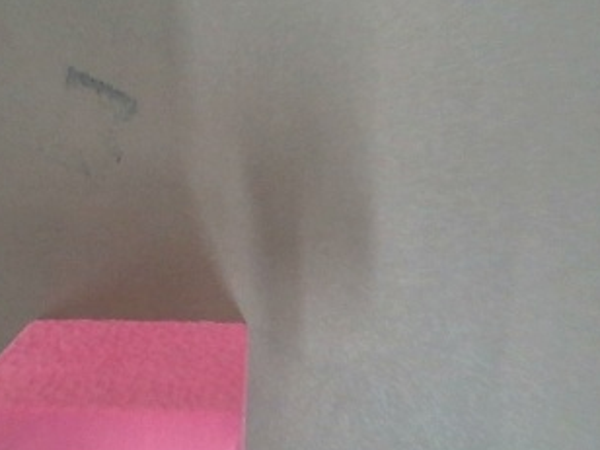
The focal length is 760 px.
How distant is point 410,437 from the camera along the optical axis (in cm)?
21.2

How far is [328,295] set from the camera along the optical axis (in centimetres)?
20.4

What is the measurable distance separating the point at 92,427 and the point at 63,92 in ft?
0.297

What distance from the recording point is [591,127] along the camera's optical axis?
20.1 centimetres

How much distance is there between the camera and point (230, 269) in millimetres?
201

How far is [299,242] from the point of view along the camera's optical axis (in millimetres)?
201

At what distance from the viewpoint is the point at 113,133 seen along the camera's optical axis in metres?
0.193

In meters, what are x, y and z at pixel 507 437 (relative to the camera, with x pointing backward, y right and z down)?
(-0.214, 0.056, 0.058)

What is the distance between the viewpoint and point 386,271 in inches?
8.02

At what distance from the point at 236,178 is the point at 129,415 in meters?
0.075

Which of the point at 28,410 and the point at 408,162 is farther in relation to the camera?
the point at 408,162

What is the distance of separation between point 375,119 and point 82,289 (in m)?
0.089

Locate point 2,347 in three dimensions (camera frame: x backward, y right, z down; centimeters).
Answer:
(-20.0, -8.2, 3.4)

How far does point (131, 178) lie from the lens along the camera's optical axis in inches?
7.68

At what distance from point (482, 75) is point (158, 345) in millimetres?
105

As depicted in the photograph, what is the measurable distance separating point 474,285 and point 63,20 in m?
0.127

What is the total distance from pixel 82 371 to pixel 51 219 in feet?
0.167

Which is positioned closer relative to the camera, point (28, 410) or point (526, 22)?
point (28, 410)

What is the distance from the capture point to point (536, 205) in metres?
0.203

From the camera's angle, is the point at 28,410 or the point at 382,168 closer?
the point at 28,410

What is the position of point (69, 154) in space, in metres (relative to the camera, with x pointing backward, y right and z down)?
(-0.193, -0.061, -0.018)
